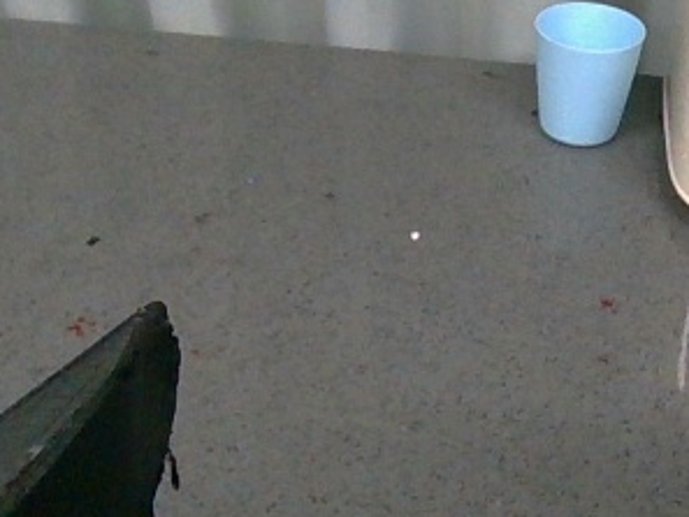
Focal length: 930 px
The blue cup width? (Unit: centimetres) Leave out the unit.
6.5
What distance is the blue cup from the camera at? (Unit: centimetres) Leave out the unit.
61.2
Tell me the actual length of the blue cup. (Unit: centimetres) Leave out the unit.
10.5
